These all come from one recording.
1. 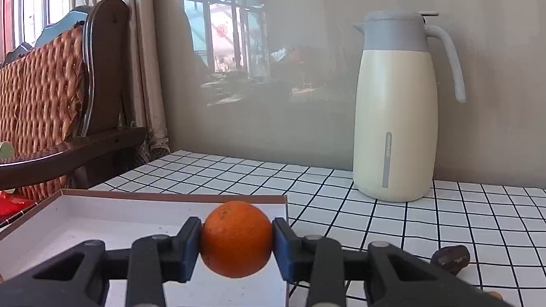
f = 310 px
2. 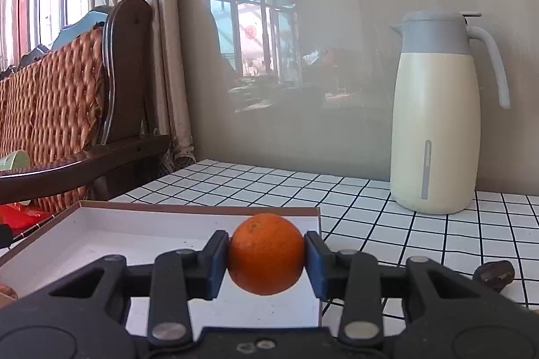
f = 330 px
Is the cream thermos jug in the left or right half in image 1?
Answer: right
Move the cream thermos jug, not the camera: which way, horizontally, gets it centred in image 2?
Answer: left
